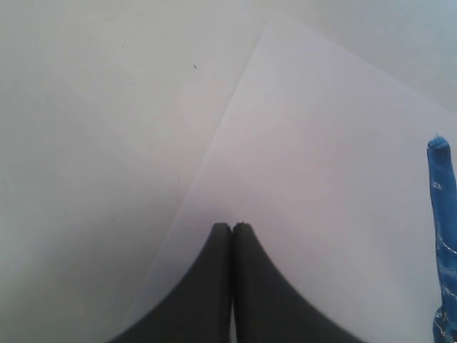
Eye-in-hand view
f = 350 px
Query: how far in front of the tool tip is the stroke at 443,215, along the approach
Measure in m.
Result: 0.051
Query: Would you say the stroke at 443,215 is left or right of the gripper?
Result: right
